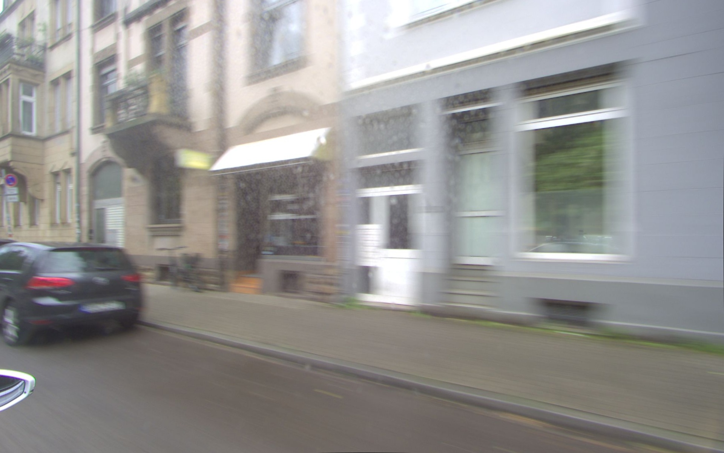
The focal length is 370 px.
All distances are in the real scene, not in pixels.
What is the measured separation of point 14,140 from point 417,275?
58.4ft

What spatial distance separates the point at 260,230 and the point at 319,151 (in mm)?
3501

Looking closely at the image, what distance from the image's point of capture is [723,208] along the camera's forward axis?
4.52 metres

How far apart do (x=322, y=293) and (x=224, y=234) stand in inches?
134

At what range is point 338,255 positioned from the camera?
24.9ft

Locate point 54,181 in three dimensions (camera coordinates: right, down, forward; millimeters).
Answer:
(-12690, -2039, 15268)

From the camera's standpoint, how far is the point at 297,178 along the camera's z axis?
39.4 ft

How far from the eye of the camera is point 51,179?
15.5 metres

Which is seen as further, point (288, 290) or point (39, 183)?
point (39, 183)

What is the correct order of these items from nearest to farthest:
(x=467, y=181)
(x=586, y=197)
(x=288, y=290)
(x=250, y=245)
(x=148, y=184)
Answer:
1. (x=586, y=197)
2. (x=467, y=181)
3. (x=288, y=290)
4. (x=250, y=245)
5. (x=148, y=184)

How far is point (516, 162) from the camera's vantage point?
5855 millimetres

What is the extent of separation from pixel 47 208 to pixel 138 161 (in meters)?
8.43

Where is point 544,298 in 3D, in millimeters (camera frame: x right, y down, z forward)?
(2699, 919, 5491)

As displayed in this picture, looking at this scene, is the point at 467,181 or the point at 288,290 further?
the point at 288,290

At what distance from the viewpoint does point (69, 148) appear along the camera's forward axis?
14576 mm

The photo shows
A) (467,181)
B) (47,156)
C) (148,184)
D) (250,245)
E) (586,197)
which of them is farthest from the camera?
(47,156)

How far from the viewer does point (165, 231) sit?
10.5m

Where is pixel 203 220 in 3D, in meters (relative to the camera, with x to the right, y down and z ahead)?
(-4.10, -0.32, 9.56)

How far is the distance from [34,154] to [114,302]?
14450mm

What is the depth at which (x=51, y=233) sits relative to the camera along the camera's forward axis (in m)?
15.5

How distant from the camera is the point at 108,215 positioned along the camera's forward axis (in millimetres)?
13176

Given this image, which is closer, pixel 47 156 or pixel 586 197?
pixel 586 197

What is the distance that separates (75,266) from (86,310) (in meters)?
0.64
